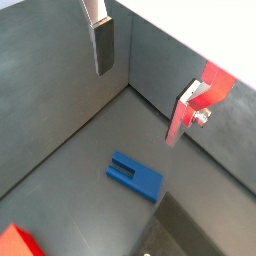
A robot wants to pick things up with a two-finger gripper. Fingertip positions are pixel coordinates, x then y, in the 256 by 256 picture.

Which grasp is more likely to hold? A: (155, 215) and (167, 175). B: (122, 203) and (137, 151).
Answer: B

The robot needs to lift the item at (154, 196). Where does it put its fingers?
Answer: [[127, 197], [139, 160]]

